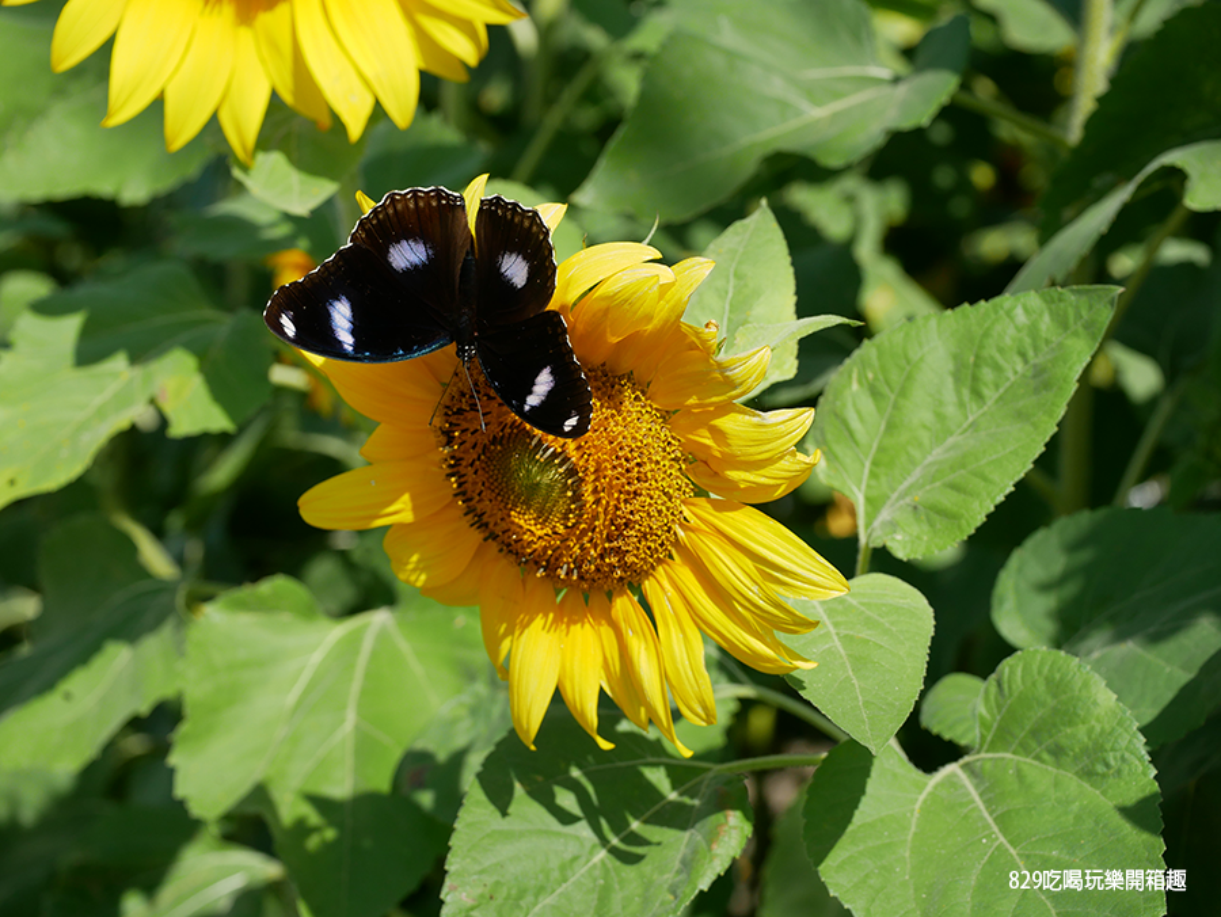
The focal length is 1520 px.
Q1. Depth reading at the sunflower @ <593, 503> (cm)? No need to be exact. Spell it out.
A1. Thirty-four centimetres

Q2. Say whether the green leaf @ <954, 411> sits closer to the lens than the spot at pixel <1216, 113> does. Return a boolean.
A2. True

Q3. The black butterfly @ <445, 301> is how far from the camera (cm)? No need to be exact. Spell it out.
A3. Thirty-four centimetres

Q4. Taking depth into account, what's the distance between the black butterfly @ <445, 301> and the sunflower @ <593, 503> (cm)? No need to be exact. Spell it out.
A4. Six centimetres

